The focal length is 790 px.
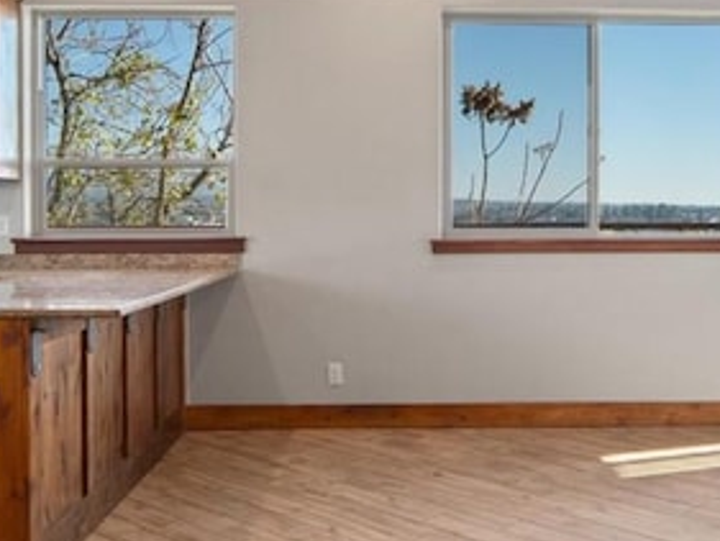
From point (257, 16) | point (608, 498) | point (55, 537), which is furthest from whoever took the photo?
point (257, 16)

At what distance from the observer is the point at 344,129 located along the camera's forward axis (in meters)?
4.38

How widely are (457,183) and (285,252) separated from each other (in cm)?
106

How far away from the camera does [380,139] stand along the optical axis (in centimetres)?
437

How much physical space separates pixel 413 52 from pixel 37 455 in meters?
2.84

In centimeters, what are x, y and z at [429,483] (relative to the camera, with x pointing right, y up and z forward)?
(31, -94, 351)

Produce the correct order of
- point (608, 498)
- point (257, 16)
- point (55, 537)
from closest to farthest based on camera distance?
point (55, 537)
point (608, 498)
point (257, 16)

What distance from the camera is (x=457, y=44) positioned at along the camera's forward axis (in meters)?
4.47

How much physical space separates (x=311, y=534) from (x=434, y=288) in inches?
70.9

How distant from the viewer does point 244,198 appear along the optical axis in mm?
4437

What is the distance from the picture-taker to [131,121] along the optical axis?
4.59 m

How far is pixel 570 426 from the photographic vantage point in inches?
173

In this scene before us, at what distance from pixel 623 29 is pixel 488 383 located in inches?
86.5

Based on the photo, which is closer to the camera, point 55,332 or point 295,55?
point 55,332

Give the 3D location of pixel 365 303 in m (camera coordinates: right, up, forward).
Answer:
(0.04, -0.18, 4.43)

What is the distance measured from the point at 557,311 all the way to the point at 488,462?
1.05 metres

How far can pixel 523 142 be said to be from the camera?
4.51 m

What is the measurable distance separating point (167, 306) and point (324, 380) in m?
0.94

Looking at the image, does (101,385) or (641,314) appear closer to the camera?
(101,385)

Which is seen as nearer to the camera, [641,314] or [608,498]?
[608,498]

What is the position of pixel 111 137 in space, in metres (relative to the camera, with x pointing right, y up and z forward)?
(-1.41, 0.77, 4.59)

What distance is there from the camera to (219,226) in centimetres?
456

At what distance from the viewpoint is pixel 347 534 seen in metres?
2.96
